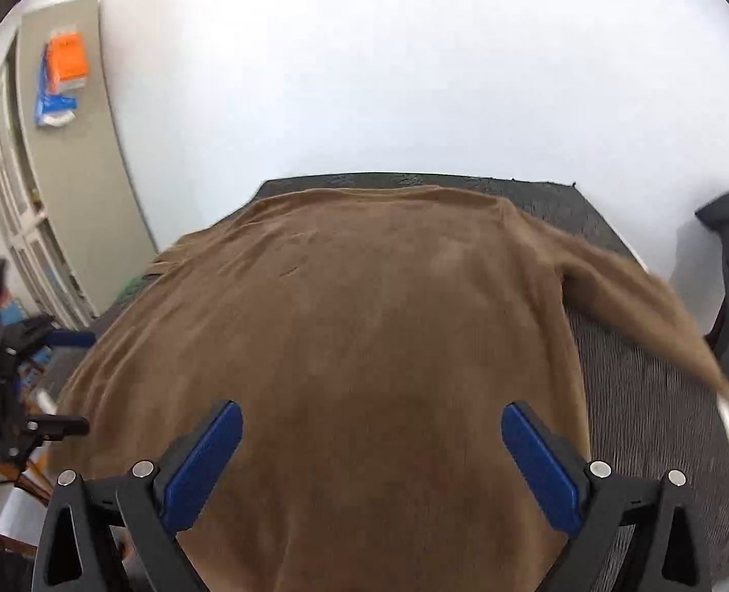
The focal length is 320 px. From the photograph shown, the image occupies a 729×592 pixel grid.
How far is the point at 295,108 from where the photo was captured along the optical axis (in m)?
0.631

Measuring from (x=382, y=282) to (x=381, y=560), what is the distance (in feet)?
0.679

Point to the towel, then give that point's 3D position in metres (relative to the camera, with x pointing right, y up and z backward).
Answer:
(355, 339), at (-0.006, -0.031, -0.221)

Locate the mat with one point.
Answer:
[647,410]

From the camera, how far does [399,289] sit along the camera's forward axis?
0.256 metres

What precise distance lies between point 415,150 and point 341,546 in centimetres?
71.8

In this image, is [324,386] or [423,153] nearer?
[324,386]

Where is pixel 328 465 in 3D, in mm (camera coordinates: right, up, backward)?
(-20, -92, -151)

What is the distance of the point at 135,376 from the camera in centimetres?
20.5

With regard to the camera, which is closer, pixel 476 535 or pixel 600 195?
pixel 476 535

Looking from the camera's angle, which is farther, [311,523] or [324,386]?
[324,386]

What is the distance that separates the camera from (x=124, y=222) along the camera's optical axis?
2.788 feet

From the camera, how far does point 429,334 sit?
0.216m

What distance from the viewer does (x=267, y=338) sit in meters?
0.228

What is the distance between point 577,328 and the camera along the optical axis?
0.211 m

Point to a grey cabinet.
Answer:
(74, 155)

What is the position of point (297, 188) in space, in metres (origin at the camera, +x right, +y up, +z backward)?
(-0.129, 0.207, -0.569)

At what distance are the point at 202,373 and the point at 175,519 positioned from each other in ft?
0.562

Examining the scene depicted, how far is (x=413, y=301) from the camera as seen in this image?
24.3 centimetres

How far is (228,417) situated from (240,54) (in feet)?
2.685
